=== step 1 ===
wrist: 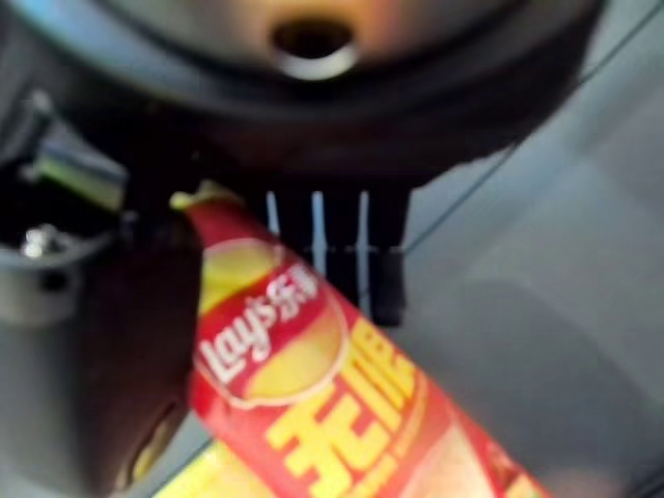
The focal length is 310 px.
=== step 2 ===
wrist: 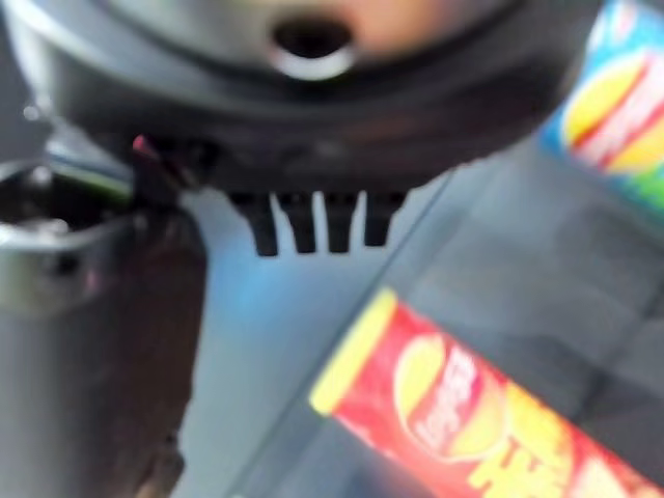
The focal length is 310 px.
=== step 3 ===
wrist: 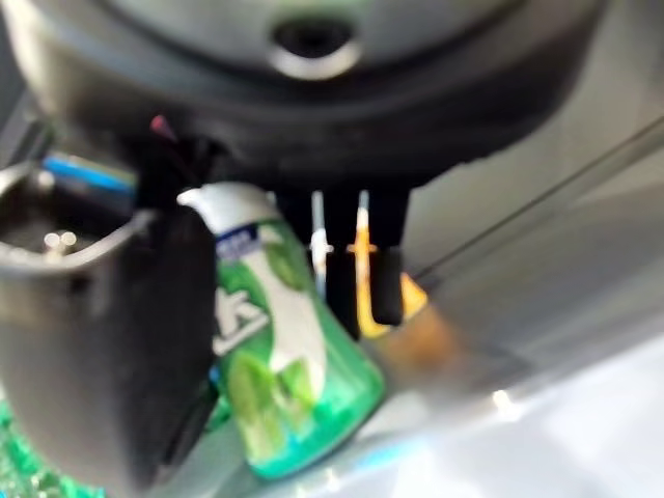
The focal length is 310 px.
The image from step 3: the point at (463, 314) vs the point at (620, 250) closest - The point at (620, 250)
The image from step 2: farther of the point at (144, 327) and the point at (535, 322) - The point at (535, 322)
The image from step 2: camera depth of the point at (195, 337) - 86 millimeters
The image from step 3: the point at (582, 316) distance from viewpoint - 59 millimeters
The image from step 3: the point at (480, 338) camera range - 86 millimeters
